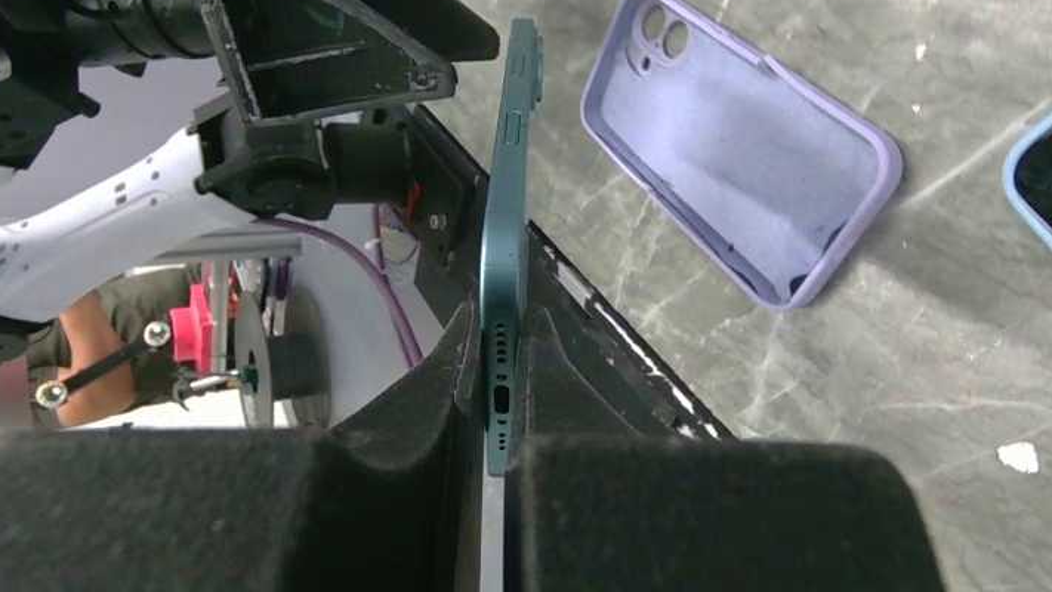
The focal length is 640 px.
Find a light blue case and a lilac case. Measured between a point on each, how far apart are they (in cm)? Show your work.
Light blue case: at (1045, 233), depth ≈ 16.8 cm
Lilac case: at (771, 170), depth ≈ 24.6 cm
Gap across the image ≈ 5.0 cm
Depth gap = 24.6 - 16.8 = 7.8 cm
Distance = sqrt(gap across the image^2 + depth gap^2) = sqrt(5.0^2 + 7.8^2) = 9.3 cm
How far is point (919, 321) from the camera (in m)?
0.207
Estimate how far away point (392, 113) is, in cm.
52.6
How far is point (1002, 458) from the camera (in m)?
0.189
